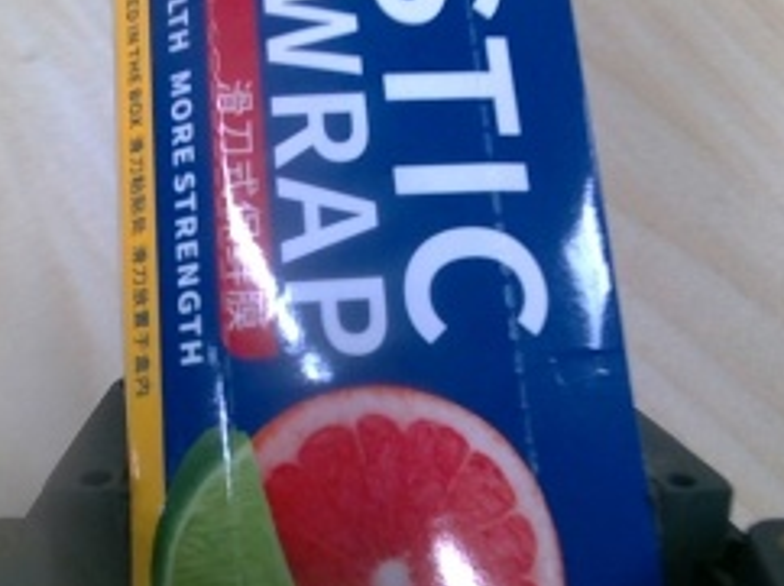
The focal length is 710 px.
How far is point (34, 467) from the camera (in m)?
0.13
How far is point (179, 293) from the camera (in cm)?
6.2
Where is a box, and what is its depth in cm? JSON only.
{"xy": [383, 280], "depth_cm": 6.2}
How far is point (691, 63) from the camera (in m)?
0.14
